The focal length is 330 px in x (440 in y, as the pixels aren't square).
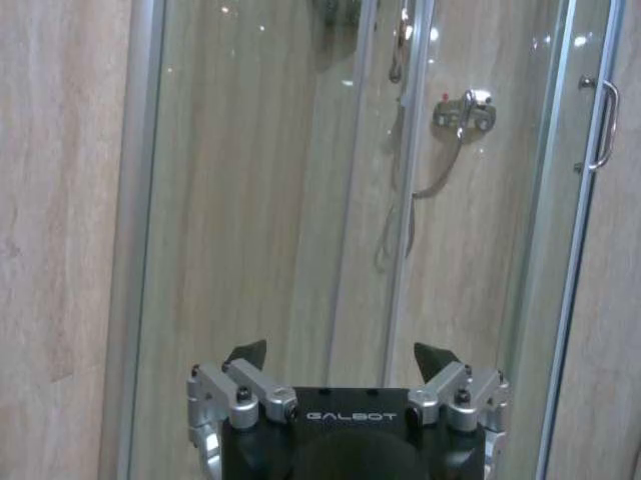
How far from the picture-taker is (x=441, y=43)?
3.849ft

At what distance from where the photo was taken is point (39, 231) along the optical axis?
441 millimetres

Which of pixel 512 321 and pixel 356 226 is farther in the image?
pixel 512 321

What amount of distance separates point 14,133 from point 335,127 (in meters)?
1.019

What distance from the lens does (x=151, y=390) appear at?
2.110 ft

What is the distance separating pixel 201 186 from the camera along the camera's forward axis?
724 millimetres

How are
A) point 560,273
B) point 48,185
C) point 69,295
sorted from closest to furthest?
1. point 48,185
2. point 69,295
3. point 560,273

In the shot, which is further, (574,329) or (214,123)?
(574,329)

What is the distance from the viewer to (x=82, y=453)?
1.755 ft

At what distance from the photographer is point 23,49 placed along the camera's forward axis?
406 mm

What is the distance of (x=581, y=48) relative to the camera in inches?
30.50

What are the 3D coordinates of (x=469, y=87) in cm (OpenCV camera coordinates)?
(51.3, -42.3, 117.2)

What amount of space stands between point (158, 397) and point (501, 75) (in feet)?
4.171

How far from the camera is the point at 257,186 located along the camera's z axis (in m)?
0.967

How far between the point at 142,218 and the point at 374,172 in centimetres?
40.0

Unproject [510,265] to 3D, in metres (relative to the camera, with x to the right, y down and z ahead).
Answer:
(0.639, 0.056, 1.132)

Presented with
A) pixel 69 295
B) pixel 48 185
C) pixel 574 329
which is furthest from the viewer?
pixel 574 329

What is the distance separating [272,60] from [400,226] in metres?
0.664

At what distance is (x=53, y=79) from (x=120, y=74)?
0.101 m

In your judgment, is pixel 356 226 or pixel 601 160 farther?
pixel 601 160

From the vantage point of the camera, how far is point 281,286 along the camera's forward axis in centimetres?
122.2

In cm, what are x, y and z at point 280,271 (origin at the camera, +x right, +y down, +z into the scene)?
(-16.7, 7.6, 119.6)

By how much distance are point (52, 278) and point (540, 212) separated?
3.995ft
